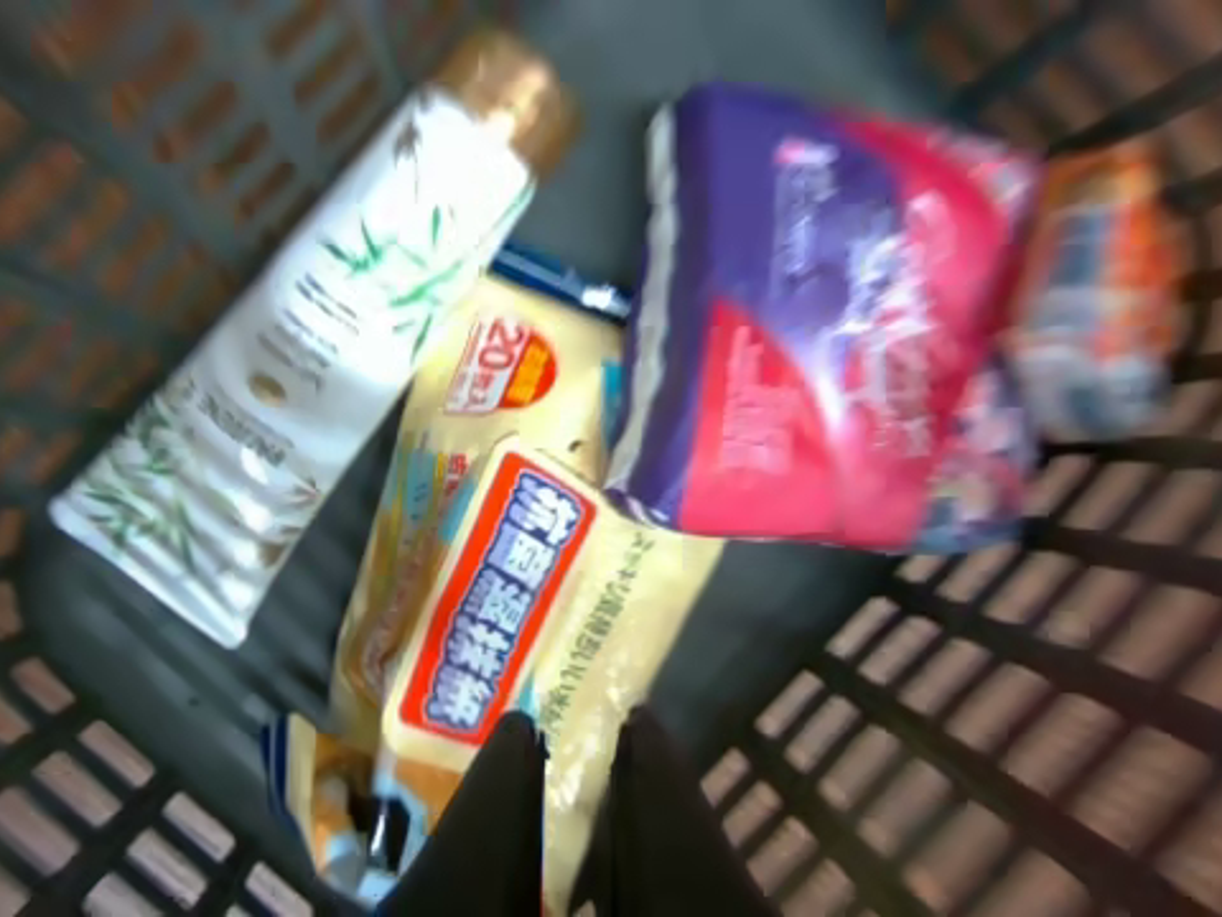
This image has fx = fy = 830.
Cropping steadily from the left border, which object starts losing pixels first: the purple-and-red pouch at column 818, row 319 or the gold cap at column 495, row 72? the gold cap
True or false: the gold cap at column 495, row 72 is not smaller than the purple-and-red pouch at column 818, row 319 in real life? false
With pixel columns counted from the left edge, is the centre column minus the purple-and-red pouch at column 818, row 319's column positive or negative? negative
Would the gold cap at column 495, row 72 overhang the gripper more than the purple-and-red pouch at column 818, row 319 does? no
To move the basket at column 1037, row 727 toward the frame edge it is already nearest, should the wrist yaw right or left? left
